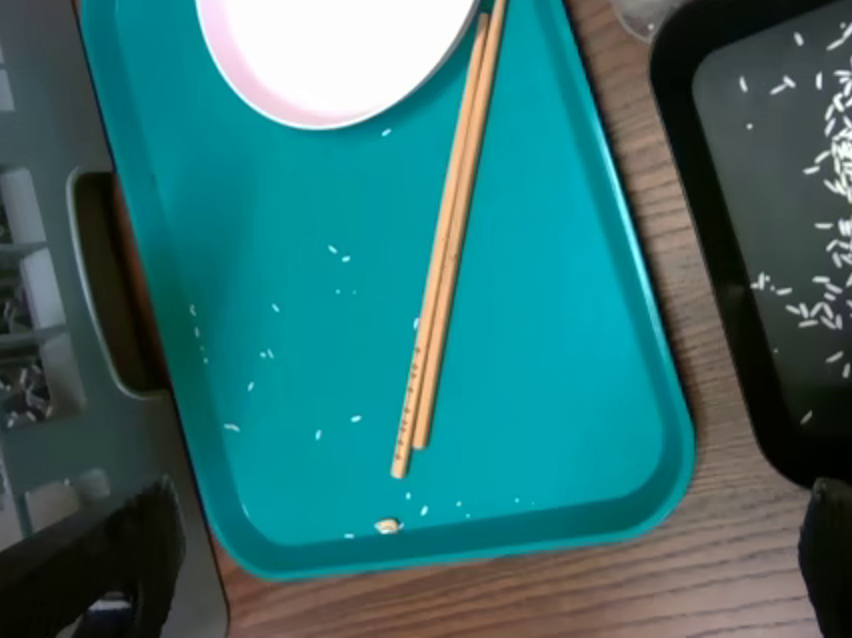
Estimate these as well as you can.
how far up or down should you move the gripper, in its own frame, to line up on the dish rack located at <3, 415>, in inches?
5.6 down

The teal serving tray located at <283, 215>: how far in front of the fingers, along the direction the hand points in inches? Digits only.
11.1

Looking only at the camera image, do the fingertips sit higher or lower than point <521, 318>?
lower

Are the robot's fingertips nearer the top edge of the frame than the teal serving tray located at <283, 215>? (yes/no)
no

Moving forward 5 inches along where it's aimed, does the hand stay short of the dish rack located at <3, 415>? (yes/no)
yes

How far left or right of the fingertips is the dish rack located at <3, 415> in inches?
10.4 left

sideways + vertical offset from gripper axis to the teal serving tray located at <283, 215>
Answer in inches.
4.8 left; 2.1 down

